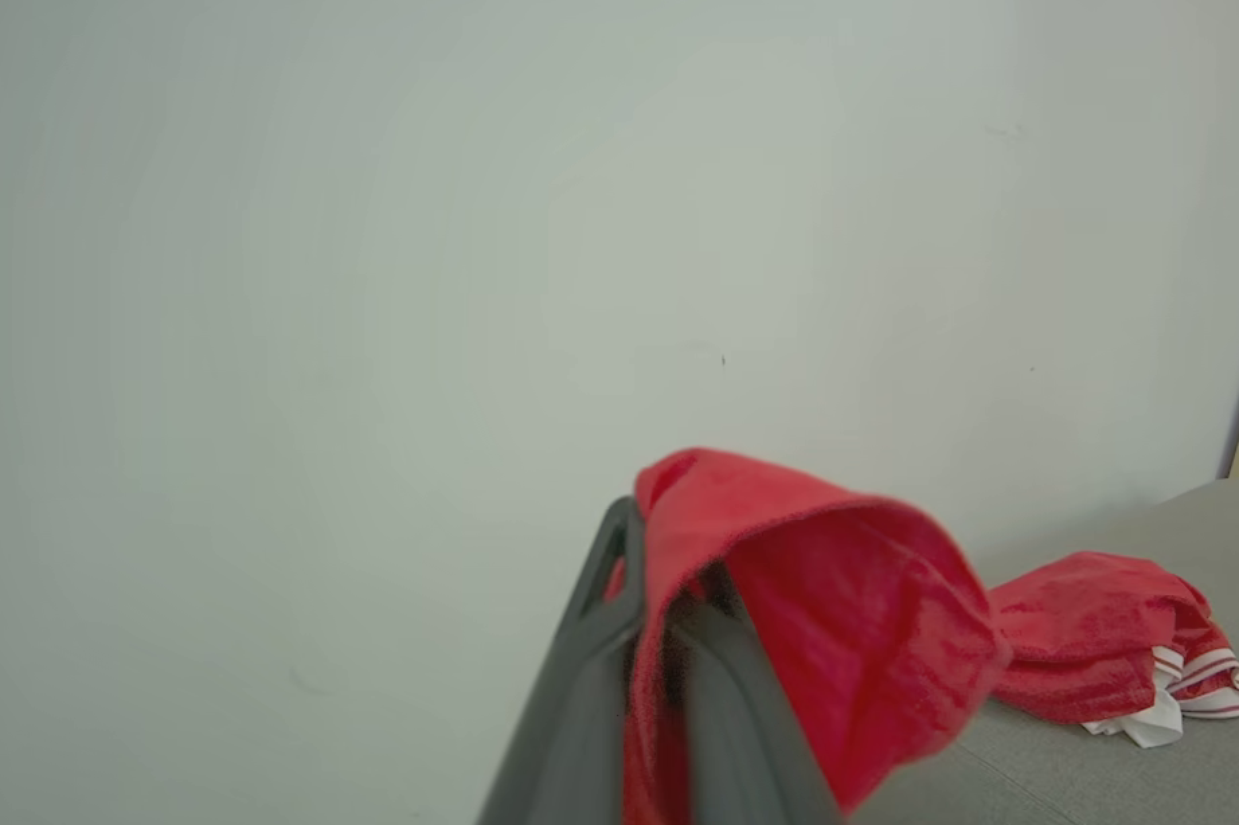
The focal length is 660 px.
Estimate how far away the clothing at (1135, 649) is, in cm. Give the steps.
Real size ≈ 13.4 cm
Edges: (1113, 732), (1159, 566)
Size in the image = √((1159 − 1113)² + (732 − 566)²) = 172 px
Depth = focal length × real size ÷ size in the image = 660 × 13.4 ÷ 172 = 51.4 cm
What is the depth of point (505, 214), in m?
0.510
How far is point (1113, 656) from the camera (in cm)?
48.6
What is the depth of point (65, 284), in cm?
38.5
